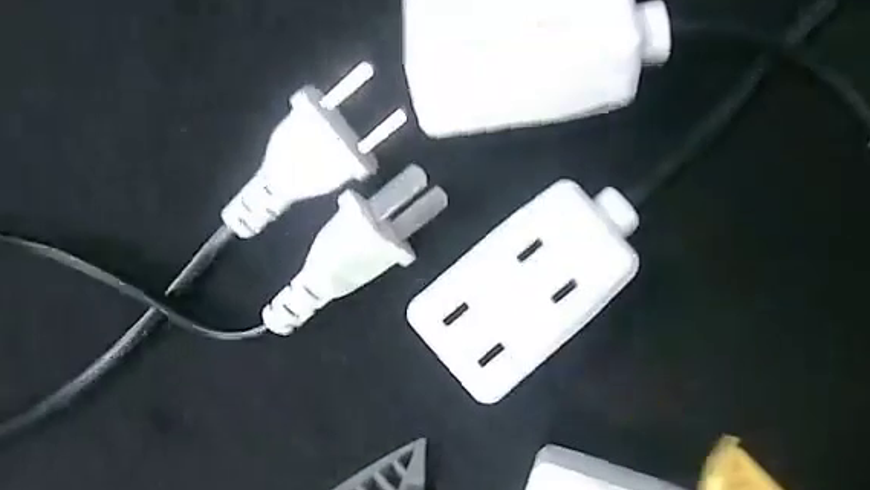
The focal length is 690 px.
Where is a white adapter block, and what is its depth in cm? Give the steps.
Location: (555, 262)
Edges: (443, 361), (626, 202)
Span in the image = sqrt((626 - 443)^2 + (361 - 202)^2) = 242 px
Actual span ≈ 5.5 cm
Distance = focal length * actual span / span in the image = 690 * 5.5 / 242 = 15.7 cm
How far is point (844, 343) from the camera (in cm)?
17.0
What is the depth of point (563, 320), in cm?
15.3
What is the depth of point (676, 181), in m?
0.17
